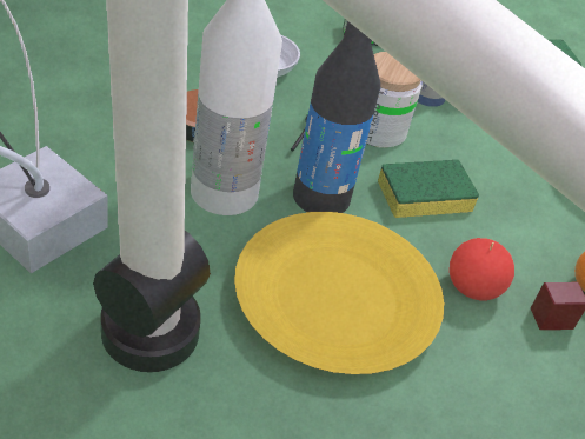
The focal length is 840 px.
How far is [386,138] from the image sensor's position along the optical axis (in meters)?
1.170

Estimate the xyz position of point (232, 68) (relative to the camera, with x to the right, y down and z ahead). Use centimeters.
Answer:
(-6.4, -16.2, 89.5)

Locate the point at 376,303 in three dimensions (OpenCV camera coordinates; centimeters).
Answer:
(9.6, 9.6, 97.7)

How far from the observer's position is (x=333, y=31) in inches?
54.79

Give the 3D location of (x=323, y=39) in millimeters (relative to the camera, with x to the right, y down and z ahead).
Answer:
(50, -294, 1369)

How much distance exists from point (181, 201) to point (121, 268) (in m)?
0.095

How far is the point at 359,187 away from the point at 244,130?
22.8 cm

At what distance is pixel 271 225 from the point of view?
101.5 cm

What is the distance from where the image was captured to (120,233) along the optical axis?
2.554 feet

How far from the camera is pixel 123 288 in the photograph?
0.798 metres

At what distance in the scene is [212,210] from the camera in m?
1.045

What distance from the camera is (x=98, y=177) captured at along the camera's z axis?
106.5 centimetres

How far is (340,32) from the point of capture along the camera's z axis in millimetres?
1392

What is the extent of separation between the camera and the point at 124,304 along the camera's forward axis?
0.812 meters
